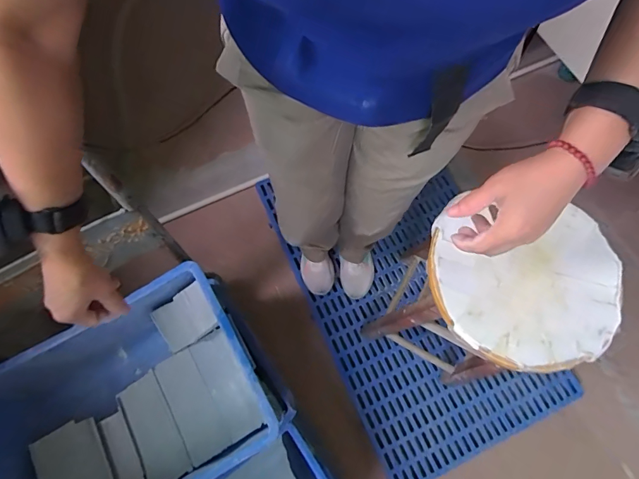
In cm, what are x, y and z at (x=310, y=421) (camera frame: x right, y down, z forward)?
(-2.4, 49.6, 107.4)

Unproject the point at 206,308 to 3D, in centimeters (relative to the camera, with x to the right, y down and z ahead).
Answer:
(-21.2, 13.0, 73.9)

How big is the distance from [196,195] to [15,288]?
0.89 metres

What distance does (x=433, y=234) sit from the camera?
0.62 meters

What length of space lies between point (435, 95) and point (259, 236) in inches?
38.23

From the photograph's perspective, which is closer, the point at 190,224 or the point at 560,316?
the point at 560,316

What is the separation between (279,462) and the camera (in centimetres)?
81.9

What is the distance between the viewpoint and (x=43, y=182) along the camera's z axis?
353 millimetres

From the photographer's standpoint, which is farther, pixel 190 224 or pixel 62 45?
pixel 190 224

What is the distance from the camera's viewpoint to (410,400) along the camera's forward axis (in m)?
1.10

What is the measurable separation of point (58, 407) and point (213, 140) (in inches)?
31.69

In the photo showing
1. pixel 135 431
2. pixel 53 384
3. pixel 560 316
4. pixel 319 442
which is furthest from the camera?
pixel 319 442

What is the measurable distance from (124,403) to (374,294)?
715mm

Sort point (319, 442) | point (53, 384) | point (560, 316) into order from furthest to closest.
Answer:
point (319, 442)
point (53, 384)
point (560, 316)

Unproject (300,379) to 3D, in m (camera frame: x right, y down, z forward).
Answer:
(-0.053, 0.394, 1.105)

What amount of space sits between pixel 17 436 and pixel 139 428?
271 mm

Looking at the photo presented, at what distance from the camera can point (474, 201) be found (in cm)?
39.0

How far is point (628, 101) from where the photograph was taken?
1.030 feet

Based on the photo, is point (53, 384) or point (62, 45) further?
point (53, 384)

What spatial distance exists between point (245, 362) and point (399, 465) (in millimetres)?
647

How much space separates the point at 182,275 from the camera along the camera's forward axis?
2.448 ft

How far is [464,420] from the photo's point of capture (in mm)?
1077

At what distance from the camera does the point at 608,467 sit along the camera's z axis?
1.17 m
